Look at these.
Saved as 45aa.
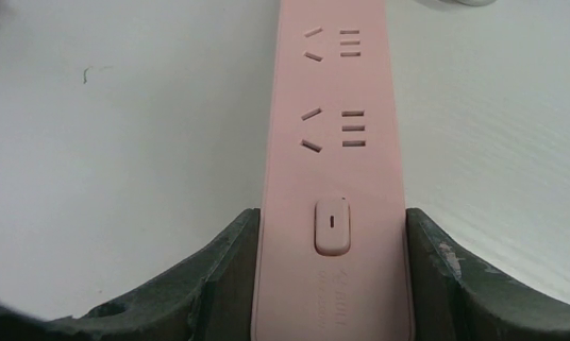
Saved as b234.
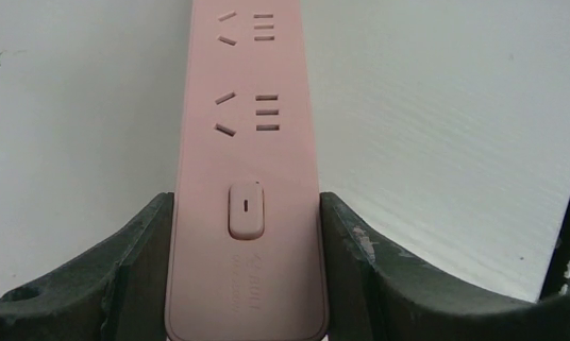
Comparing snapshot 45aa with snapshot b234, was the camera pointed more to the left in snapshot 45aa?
yes

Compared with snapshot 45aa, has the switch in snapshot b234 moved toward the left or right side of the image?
left

